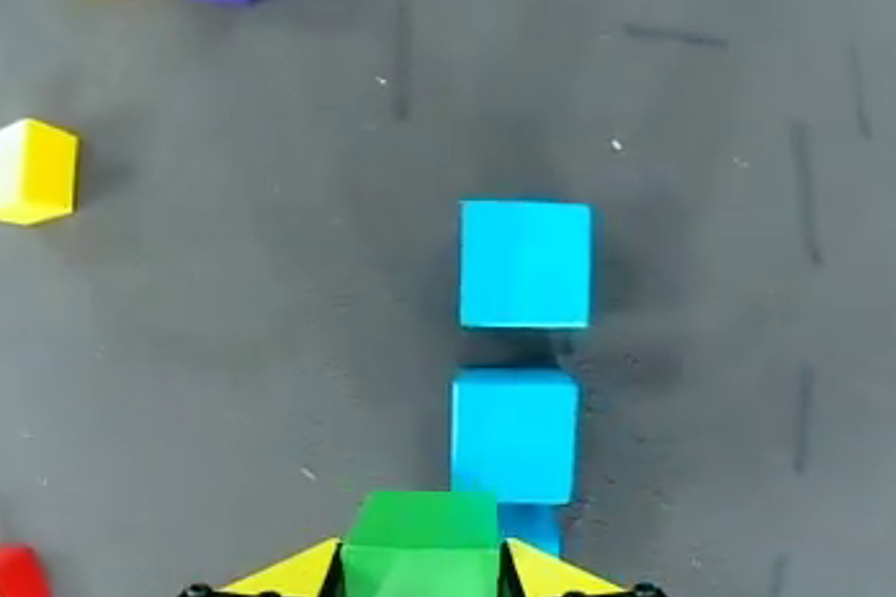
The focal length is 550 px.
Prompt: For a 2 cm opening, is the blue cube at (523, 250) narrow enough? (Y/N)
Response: N

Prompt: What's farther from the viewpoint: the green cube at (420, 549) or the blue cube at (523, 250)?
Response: The blue cube

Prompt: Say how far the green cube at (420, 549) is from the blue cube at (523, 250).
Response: 7.1 cm

